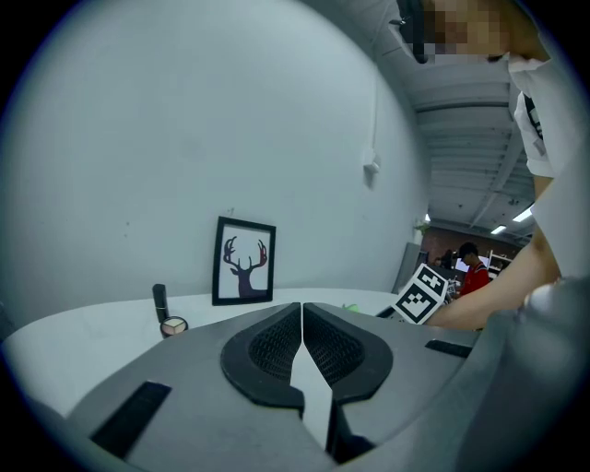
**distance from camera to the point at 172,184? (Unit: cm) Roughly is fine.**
Around 24 cm.

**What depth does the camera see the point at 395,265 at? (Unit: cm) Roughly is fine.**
The point at 395,265 sits about 106 cm away.

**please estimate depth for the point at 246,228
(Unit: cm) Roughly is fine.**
34 cm.

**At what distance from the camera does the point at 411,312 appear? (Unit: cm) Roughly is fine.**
The point at 411,312 sits about 17 cm away.

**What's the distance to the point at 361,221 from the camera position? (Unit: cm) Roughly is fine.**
Roughly 62 cm.

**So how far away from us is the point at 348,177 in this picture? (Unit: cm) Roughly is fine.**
52 cm from the camera.

